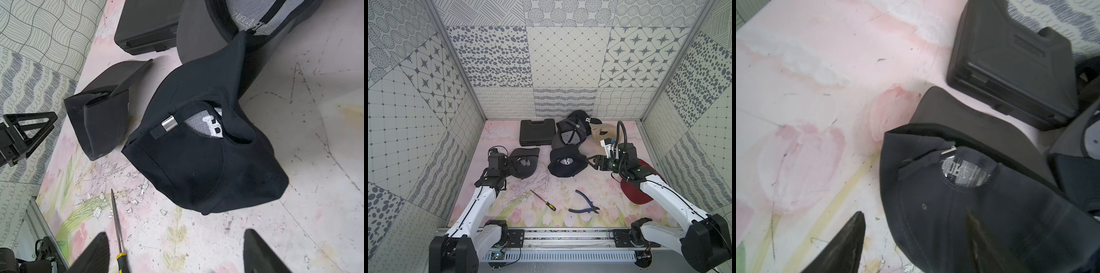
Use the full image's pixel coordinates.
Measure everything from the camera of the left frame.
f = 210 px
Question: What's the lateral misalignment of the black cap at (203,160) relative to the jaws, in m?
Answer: Right: 0.040 metres.

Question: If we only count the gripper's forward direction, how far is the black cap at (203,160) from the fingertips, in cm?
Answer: 17.8 centimetres.

